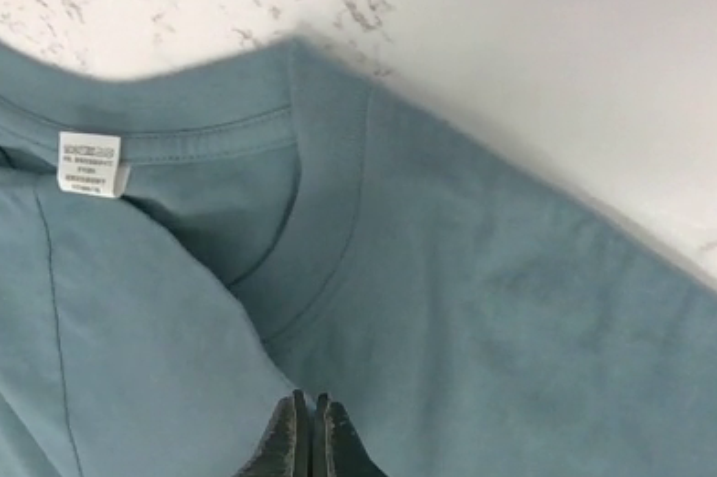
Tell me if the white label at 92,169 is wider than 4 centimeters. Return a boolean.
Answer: False
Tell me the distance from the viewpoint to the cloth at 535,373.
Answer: Depth: 21.1 centimeters.
